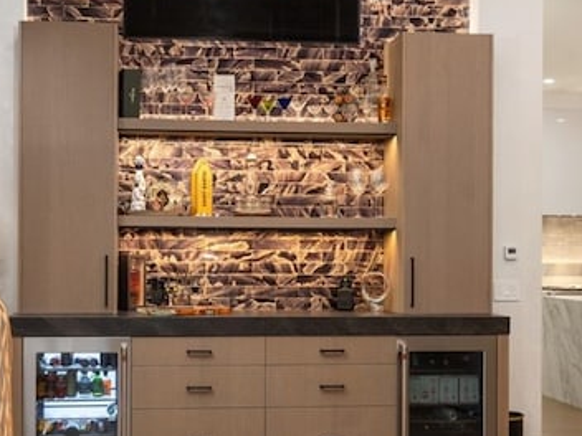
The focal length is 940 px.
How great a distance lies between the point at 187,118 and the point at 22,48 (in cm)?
103

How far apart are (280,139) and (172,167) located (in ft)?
2.21

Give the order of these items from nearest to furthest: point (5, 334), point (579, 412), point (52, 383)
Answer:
point (5, 334) < point (52, 383) < point (579, 412)

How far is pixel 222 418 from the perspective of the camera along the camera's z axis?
4953 mm

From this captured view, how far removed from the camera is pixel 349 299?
18.0 feet

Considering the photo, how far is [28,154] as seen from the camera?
16.5 feet

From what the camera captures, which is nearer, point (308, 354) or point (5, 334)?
point (5, 334)

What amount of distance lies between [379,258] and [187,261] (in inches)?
46.0

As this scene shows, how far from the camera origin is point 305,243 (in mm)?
5708

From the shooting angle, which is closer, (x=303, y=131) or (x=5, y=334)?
(x=5, y=334)

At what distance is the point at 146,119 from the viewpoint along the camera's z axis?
5.24 metres

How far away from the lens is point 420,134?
5.34 m

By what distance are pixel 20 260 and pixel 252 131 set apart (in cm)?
150

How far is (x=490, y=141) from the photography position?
17.7 feet

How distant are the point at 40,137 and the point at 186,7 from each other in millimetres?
1197

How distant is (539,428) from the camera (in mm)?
5650

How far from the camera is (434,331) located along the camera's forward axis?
202 inches

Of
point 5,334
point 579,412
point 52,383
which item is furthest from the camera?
point 579,412

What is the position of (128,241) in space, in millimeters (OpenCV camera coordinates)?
(-971, 143, 5531)

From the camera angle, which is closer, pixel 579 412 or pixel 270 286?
pixel 270 286

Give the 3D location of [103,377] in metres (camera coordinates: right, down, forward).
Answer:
(-0.99, 0.85, 4.90)

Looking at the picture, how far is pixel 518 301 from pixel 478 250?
0.54 metres

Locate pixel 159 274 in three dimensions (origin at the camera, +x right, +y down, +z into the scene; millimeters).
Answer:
(-788, 342, 5570)
